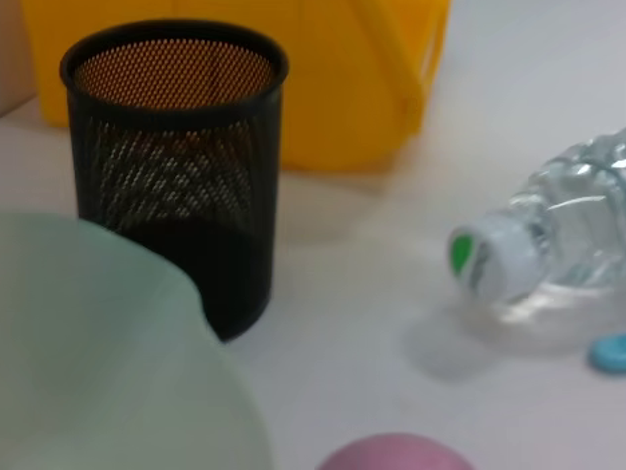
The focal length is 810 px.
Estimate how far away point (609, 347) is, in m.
0.309
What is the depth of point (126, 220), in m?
0.290
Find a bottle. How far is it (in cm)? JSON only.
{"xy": [571, 239], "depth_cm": 31.7}
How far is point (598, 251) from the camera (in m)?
0.320
